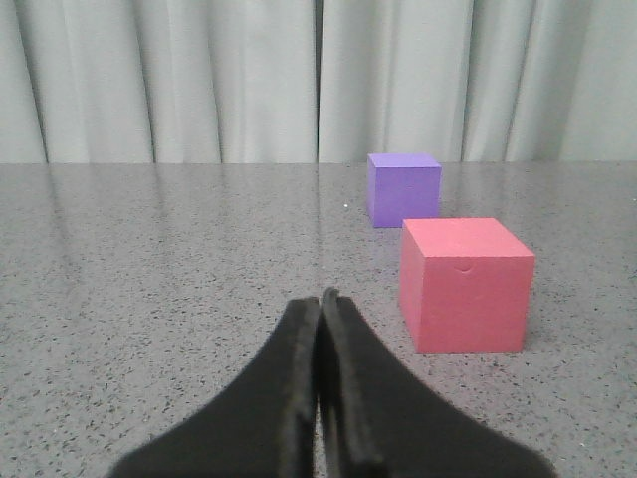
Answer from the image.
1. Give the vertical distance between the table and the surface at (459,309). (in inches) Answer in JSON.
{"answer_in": 1.1}
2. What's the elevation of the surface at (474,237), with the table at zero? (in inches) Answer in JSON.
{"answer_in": 2.4}
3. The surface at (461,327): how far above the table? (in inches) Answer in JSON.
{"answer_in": 0.6}
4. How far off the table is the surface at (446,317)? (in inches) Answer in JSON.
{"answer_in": 0.9}
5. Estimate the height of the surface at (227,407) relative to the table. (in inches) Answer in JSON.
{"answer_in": 4.6}
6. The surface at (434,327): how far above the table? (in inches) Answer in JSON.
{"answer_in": 0.6}
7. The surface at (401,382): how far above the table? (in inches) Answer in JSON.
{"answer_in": 4.5}
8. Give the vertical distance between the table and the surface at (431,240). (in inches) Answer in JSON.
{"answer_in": 2.4}
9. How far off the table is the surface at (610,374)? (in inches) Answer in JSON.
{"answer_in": 0.0}
